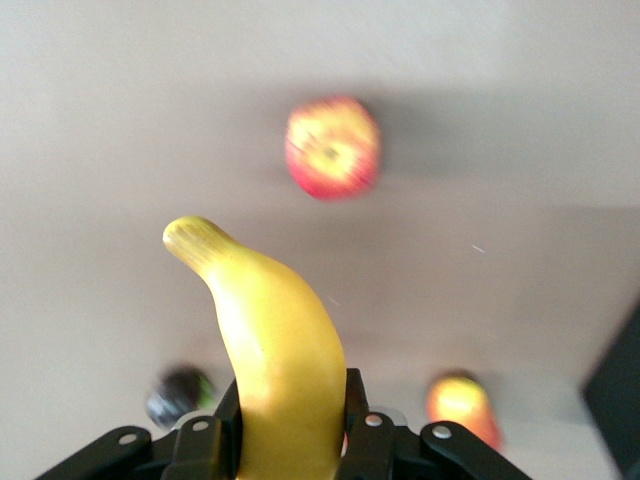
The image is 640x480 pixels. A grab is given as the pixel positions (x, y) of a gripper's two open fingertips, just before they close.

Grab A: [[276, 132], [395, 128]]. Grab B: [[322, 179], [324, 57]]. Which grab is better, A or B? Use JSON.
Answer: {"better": "A", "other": "finger_hits_object"}

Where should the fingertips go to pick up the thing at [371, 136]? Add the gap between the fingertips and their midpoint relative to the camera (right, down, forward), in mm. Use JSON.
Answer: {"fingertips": [[280, 127], [387, 167]], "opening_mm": 85, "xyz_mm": [8, -72, 288]}

